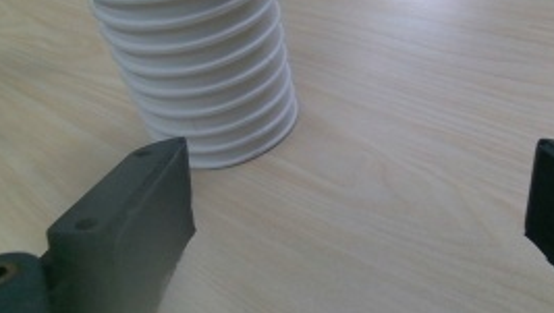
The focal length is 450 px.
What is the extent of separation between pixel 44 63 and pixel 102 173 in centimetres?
16.2

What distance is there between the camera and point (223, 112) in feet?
0.720

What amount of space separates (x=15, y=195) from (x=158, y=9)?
5.50 inches

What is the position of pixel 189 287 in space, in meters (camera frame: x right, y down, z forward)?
(-0.035, 0.054, 0.192)

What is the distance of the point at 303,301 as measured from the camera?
0.583 ft

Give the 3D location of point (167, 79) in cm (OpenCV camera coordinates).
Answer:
(-4.9, -3.5, 20.7)

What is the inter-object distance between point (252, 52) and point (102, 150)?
0.382 ft

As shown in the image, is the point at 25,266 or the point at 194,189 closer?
the point at 25,266

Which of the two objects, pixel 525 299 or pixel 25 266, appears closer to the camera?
pixel 25 266

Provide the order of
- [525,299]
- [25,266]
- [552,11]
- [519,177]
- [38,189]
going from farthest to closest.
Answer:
[552,11], [38,189], [519,177], [525,299], [25,266]

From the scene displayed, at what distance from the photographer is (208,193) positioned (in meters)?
0.230

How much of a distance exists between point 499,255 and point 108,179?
15.5cm

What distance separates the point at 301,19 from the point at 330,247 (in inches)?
8.54

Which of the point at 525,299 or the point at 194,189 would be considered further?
the point at 194,189

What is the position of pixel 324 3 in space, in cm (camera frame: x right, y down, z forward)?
(4.0, -12.8, 36.9)

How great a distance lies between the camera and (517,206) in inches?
7.50

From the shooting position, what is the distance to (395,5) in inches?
13.62

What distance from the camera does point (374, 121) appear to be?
249 millimetres

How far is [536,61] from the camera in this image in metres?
0.264

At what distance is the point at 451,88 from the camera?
0.259m

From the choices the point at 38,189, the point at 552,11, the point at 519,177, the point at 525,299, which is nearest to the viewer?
the point at 525,299

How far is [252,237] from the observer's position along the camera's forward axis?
205 mm

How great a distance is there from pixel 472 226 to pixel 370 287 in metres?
0.052
